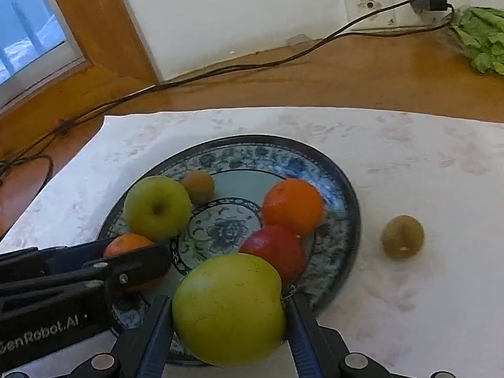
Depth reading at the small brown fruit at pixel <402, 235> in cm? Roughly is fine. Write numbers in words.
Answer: Fifteen centimetres.
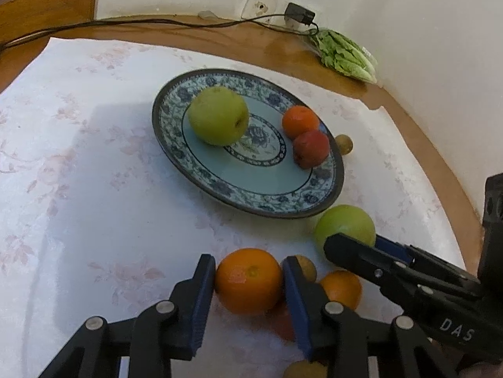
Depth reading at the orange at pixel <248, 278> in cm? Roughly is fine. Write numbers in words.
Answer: Ten centimetres.
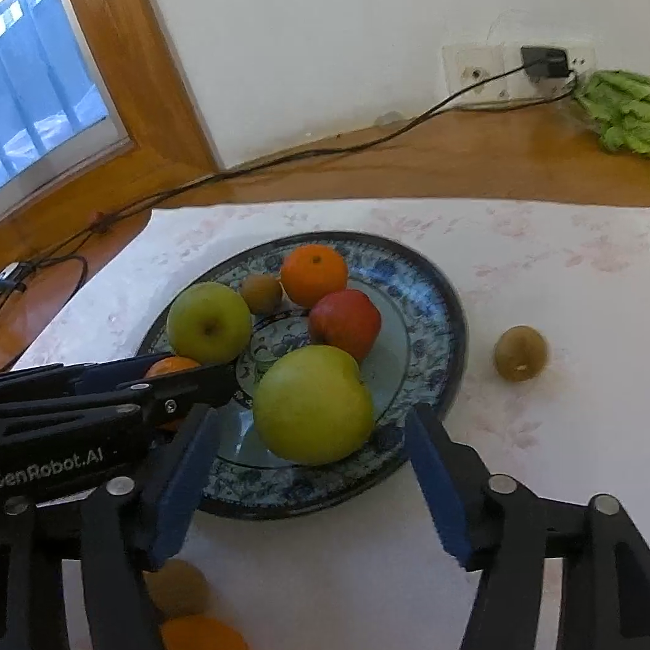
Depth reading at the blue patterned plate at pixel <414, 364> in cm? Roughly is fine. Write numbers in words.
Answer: Seventeen centimetres.
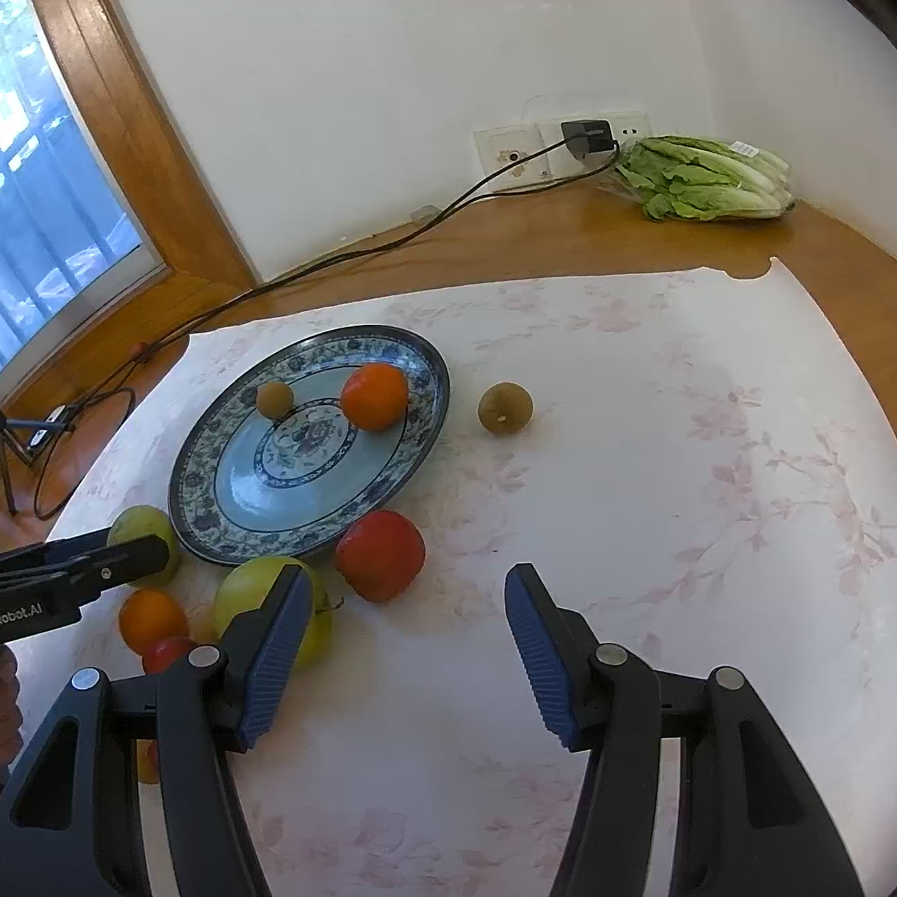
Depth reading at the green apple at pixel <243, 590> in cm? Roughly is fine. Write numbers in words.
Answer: Fourteen centimetres.
